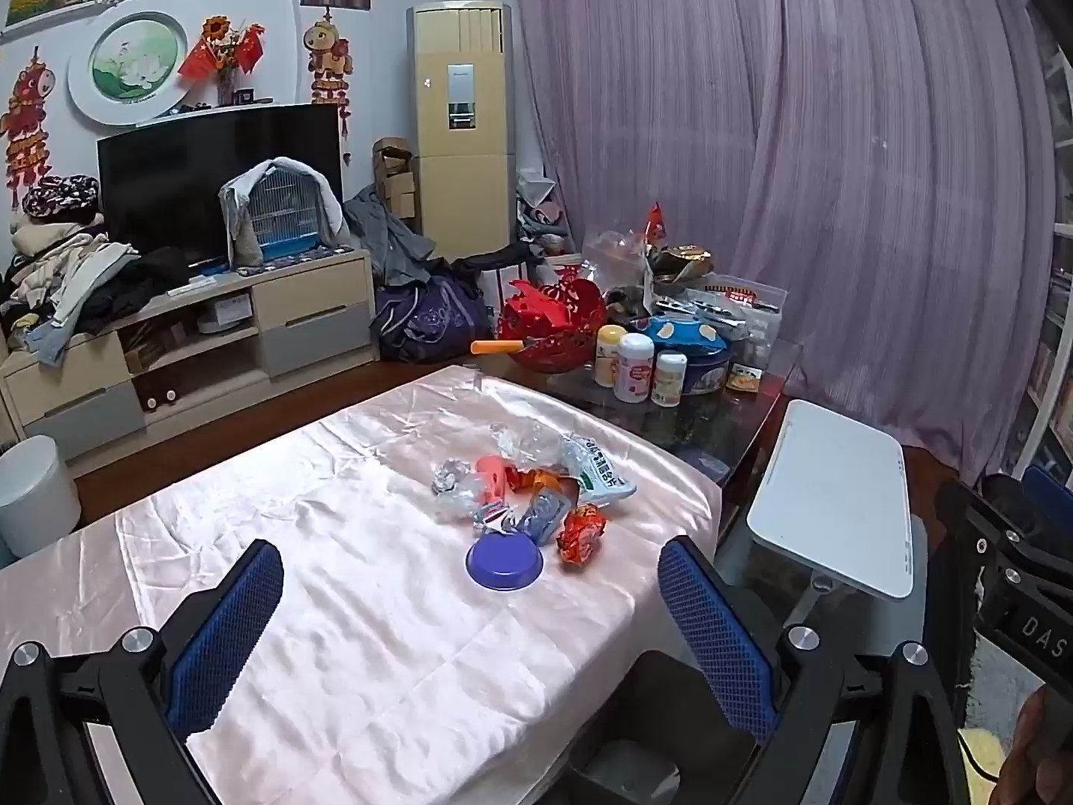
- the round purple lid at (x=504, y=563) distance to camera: 429 millimetres.
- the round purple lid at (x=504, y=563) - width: 74 millimetres.
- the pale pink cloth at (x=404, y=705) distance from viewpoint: 308 millimetres.
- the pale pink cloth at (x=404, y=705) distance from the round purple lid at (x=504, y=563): 170 millimetres.
